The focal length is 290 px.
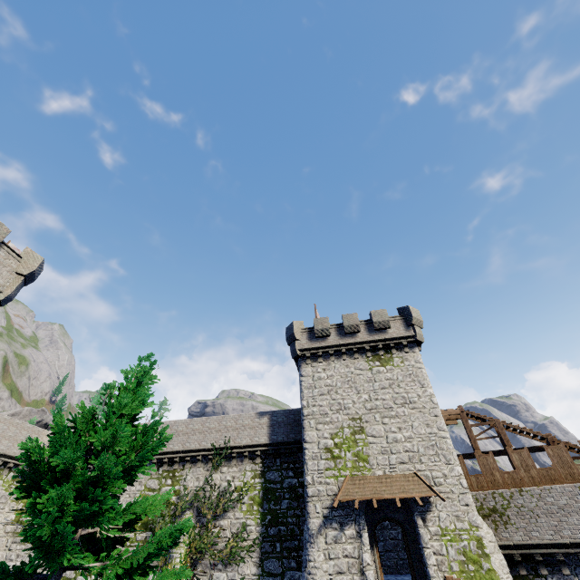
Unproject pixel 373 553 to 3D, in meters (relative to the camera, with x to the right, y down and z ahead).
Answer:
(4.82, 15.13, 16.67)

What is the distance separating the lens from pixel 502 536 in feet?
55.9

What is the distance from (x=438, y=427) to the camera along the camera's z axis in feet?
64.2

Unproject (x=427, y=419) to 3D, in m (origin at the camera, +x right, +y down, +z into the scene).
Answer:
(9.47, 8.91, 20.00)

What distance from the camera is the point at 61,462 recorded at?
185 inches

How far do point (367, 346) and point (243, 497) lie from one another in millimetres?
14791

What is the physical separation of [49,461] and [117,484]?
1.20 metres

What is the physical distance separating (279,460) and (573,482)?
61.5 feet

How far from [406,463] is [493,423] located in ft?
27.0

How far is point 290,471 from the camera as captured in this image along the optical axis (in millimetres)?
22172

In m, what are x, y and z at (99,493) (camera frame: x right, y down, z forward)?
(-3.21, 3.42, 4.88)

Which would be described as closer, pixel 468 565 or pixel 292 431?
pixel 468 565

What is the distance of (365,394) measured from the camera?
2189 centimetres

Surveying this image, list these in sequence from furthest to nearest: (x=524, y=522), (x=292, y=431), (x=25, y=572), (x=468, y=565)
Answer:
(x=292, y=431) > (x=524, y=522) > (x=468, y=565) > (x=25, y=572)

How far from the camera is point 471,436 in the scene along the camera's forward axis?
21.5 metres

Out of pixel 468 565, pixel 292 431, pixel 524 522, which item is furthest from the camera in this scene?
pixel 292 431

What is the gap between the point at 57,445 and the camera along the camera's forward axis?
4789mm

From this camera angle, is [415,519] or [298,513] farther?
[298,513]

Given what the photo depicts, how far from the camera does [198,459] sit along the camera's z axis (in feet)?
78.1

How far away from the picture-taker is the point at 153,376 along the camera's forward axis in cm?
776

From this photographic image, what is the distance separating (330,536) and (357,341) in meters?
13.0

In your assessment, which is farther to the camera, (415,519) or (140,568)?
(415,519)

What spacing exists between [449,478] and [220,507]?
1582cm
